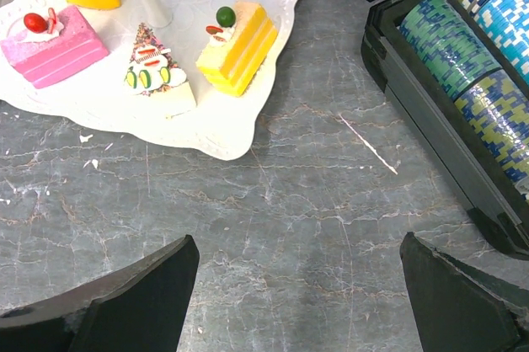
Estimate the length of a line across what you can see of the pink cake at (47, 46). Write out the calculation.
Physical span: about 6.5 cm
Edges: (13, 67), (87, 23)
Span in the image = sqrt((87 - 13)^2 + (67 - 23)^2) = 86 px
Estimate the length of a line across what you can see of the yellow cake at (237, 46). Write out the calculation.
Physical span: about 4.6 cm
Edges: (208, 28), (262, 61)
Span in the image = sqrt((262 - 208)^2 + (61 - 28)^2) = 63 px
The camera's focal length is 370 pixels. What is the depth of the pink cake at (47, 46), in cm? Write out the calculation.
Depth = focal length * physical span / span in the image = 370 * 6.5 / 86 = 28.0 cm
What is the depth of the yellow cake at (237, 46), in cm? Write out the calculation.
Depth = focal length * physical span / span in the image = 370 * 4.6 / 63 = 27.0 cm
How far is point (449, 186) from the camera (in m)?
0.28
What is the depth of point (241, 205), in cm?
28.1
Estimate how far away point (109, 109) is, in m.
0.29
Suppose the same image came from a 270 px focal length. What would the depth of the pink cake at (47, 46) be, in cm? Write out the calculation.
Depth = focal length * physical span / span in the image = 270 * 6.5 / 86 = 20.4 cm
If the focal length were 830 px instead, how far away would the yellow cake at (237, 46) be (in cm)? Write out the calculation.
Depth = focal length * physical span / span in the image = 830 * 4.6 / 63 = 60.6 cm
